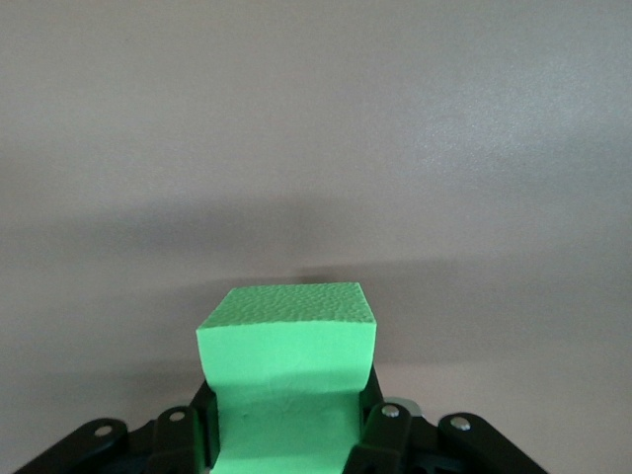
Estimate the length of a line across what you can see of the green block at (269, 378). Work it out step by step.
Physical size ≈ 5.4 cm
Opposite edges: (206, 378), (367, 378)
Size in the image = 367 - 206 = 161 px
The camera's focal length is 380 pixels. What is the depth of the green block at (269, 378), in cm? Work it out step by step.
Depth = focal length · physical size / size in the image = 380 · 5.4 / 161 = 12.7 cm
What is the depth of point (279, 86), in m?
0.211
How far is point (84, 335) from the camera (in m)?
0.244
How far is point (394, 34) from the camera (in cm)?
20.2
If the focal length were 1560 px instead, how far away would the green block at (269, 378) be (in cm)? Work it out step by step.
Depth = focal length · physical size / size in the image = 1560 · 5.4 / 161 = 52.3 cm
